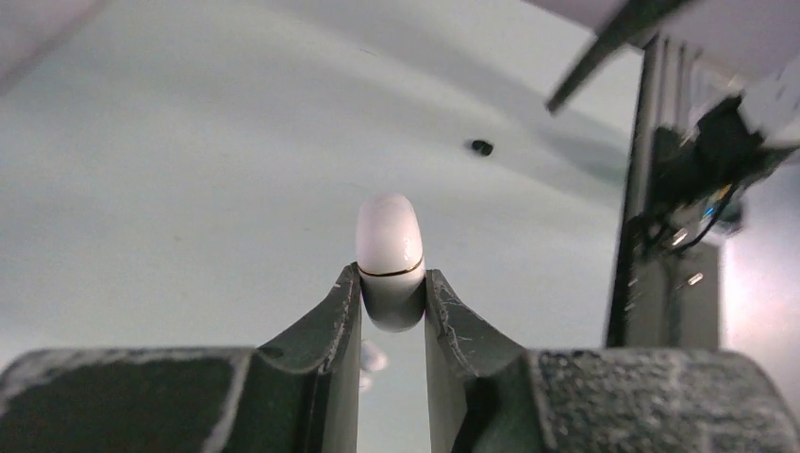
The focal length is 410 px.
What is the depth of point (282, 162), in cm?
45.7
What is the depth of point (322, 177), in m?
0.458
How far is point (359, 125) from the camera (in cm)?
49.8
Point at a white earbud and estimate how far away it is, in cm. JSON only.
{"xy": [390, 257], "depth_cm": 12.8}
